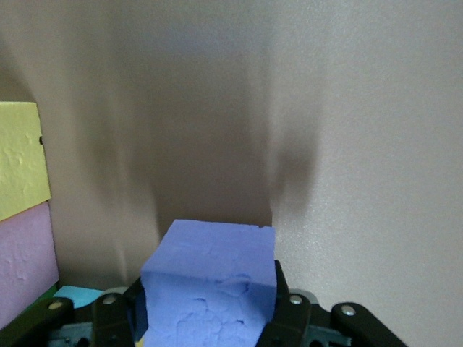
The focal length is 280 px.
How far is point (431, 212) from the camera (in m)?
0.163
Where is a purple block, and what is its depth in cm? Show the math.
Location: (210, 277)
Edges: (142, 283), (275, 283)
Size in the image = 275 - 142 = 133 px
Real size ≈ 5.7 cm
Distance from the camera = focal length · real size / size in the image = 280 · 5.7 / 133 = 12.0 cm
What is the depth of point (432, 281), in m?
0.174
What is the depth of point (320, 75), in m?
0.150
